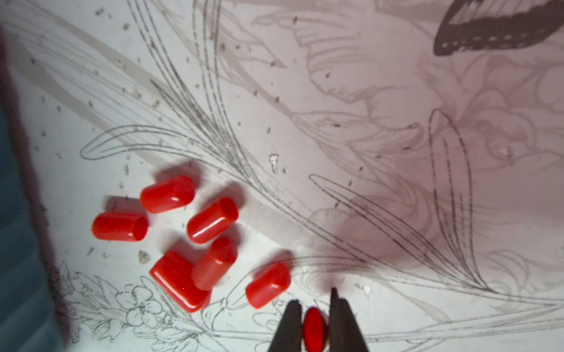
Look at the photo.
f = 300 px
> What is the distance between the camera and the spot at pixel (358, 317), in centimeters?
11.7
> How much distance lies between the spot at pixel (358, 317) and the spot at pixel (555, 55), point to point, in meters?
0.101
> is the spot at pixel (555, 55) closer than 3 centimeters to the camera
nope
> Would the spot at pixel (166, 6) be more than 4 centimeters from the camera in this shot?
yep
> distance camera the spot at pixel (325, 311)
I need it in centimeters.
11.9
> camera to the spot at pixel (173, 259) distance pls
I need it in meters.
0.119
